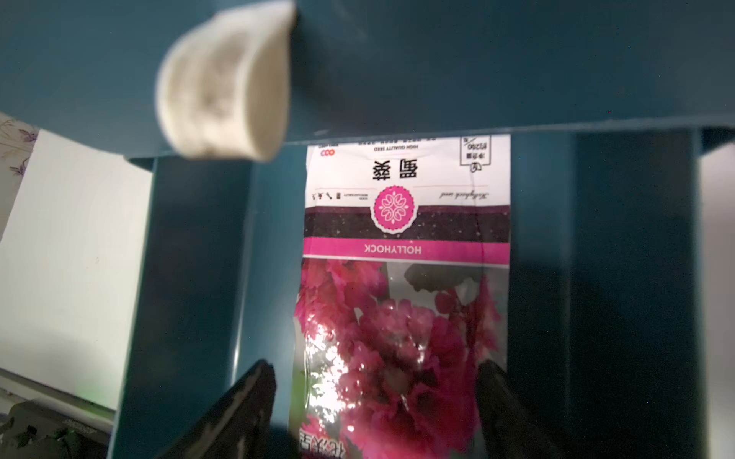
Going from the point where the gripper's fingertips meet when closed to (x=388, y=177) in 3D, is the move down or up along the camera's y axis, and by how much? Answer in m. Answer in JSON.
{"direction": "up", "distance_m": 0.076}

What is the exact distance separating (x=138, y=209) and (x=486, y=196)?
36.6cm

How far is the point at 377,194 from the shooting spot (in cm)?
13.7

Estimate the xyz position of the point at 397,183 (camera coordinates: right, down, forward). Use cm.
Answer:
(1.6, -2.2, 13.5)

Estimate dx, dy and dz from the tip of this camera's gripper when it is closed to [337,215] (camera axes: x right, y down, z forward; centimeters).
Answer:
(-1.7, -5.7, 4.6)

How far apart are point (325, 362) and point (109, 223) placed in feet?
1.125

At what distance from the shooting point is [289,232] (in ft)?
0.540

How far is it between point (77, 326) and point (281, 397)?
1.001 ft

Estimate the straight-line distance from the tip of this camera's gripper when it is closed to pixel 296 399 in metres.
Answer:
0.059

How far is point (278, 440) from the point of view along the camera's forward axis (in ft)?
0.481

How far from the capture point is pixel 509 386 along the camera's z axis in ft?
0.251

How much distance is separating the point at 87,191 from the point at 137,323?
33.2cm

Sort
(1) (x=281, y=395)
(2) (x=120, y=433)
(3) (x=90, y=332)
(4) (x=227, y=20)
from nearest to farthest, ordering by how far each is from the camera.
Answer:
(4) (x=227, y=20)
(2) (x=120, y=433)
(1) (x=281, y=395)
(3) (x=90, y=332)

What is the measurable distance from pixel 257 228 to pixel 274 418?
0.108 m

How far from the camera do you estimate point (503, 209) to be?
12.5 centimetres

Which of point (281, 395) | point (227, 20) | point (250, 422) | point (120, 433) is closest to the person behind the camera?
point (227, 20)

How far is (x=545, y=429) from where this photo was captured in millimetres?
63

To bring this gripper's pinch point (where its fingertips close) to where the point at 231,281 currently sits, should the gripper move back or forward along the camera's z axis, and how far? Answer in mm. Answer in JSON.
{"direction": "forward", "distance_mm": 70}

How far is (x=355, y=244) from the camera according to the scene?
0.449 ft

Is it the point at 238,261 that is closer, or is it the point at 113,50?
the point at 113,50

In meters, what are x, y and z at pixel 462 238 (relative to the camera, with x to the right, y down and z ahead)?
(0.046, 0.004, 0.125)

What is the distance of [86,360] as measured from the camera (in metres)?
0.275

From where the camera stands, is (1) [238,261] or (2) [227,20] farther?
(1) [238,261]

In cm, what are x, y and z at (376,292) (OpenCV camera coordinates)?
(0.5, 3.0, 13.0)

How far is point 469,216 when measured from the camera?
0.126 metres

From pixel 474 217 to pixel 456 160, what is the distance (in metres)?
0.028

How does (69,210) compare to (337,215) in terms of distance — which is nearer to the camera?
(337,215)
